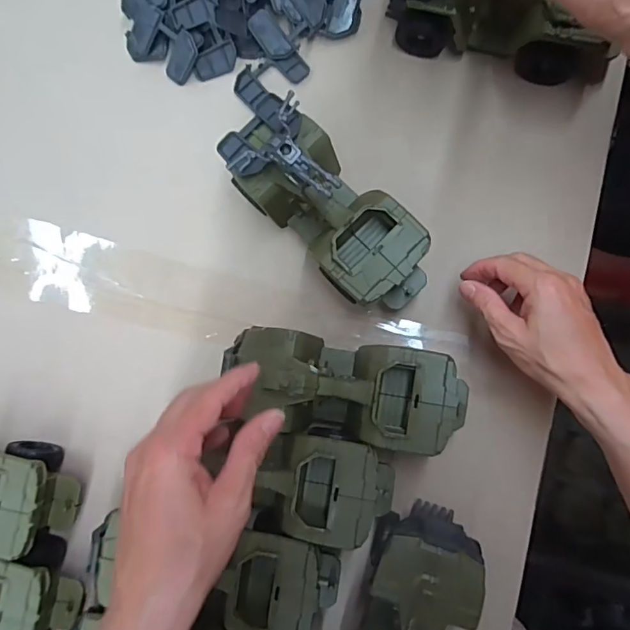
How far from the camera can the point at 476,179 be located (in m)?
0.467

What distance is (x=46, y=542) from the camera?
0.441 meters

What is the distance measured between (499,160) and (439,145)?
2.23 inches

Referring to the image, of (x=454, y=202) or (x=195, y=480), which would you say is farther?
(x=454, y=202)

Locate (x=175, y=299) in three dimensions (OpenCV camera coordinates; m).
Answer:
(-0.135, -0.014, 0.483)

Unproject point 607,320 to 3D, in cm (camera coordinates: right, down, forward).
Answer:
(61.9, 1.1, 105.8)

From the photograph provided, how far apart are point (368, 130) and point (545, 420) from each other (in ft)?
0.999

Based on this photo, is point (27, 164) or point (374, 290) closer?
point (374, 290)

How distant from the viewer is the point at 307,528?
379 mm

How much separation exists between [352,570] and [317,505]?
0.084 meters

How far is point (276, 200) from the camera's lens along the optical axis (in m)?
0.419

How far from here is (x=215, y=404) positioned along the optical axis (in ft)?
0.901

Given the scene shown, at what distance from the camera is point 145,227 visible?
1.668 feet

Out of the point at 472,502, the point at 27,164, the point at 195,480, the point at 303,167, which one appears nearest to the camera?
the point at 195,480

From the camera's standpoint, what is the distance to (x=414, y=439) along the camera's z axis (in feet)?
1.241

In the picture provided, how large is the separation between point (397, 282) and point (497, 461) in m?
0.185

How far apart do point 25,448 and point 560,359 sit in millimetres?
440

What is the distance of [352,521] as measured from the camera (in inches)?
14.74

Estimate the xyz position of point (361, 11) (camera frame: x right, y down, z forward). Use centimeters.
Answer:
(4.5, -29.0, 47.9)

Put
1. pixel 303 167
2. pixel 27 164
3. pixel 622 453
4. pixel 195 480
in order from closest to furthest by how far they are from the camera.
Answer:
pixel 195 480, pixel 622 453, pixel 303 167, pixel 27 164

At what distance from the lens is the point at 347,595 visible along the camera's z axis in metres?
0.433

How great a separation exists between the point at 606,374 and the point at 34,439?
486mm

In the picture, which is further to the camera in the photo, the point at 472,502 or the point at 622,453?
the point at 472,502
